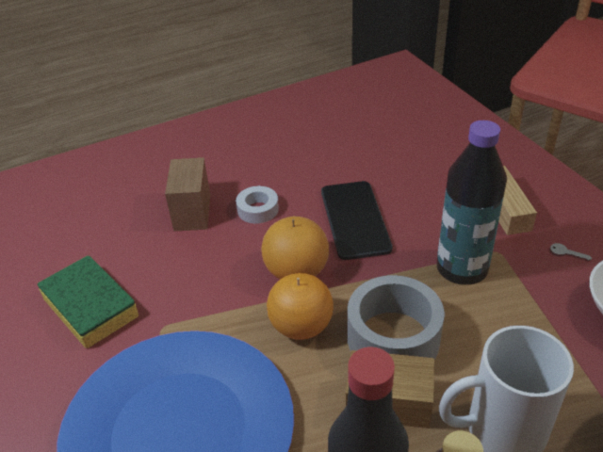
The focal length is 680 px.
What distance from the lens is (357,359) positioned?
1.464ft

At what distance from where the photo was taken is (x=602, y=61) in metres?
1.562

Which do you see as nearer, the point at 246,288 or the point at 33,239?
the point at 246,288

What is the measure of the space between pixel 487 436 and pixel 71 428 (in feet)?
1.305

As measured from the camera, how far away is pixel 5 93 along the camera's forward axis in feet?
8.126

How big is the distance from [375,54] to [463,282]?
156.5 cm

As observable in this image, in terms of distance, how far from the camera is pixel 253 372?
708 millimetres

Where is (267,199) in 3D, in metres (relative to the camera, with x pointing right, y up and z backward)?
(-0.046, 0.036, -0.921)

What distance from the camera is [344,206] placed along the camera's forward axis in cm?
90.6

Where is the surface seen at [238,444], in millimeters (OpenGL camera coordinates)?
(-60, -211, -655)

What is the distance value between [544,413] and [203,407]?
1.066 feet

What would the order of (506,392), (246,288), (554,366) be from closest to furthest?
(506,392), (554,366), (246,288)

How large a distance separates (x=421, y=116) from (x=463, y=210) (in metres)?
0.378

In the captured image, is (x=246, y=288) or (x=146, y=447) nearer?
(x=146, y=447)

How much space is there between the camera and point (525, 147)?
100.0 cm

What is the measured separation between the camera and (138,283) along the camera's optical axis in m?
0.828

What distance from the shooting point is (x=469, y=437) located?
521 mm
